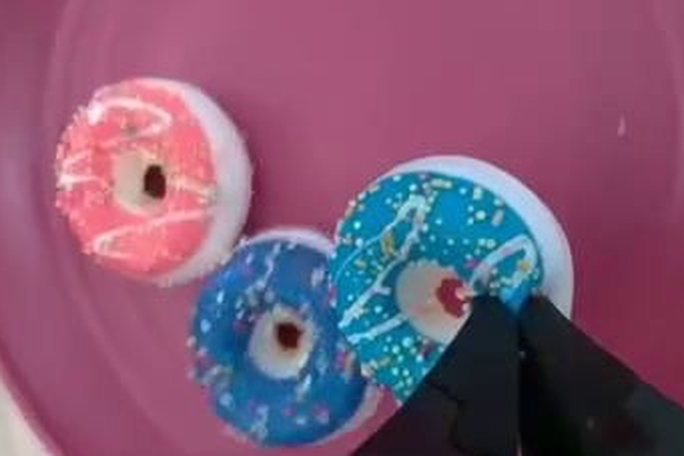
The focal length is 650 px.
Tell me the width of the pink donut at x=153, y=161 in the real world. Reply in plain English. roughly 1.9 inches
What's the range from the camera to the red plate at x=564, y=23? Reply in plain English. Its depth is about 5.6 inches.
